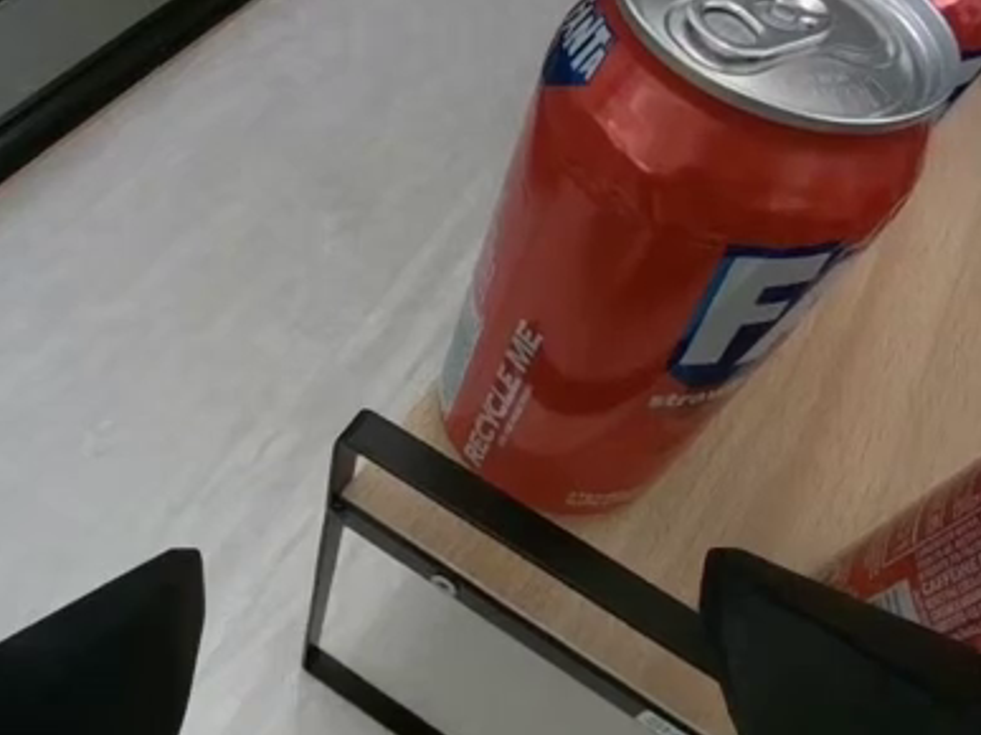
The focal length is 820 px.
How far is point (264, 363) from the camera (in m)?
0.405
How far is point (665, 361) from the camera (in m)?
0.149
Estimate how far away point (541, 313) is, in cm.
15.5
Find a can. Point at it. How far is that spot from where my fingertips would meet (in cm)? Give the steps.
Where the fingertips would meet: pixel (446, 582), depth ≈ 11.0 cm
Can: pixel (693, 229), depth ≈ 12.4 cm
Forward = object depth − fingertip depth = 12.4 − 11.0 = 1.4 cm
Right of the fingertips ≈ 3.9 cm
Down from the fingertips ≈ -5.1 cm
Straight-line distance = √(forward² + right² + down²) = √(1.4² + 3.9² + (-5.1)²) = 6.6 cm
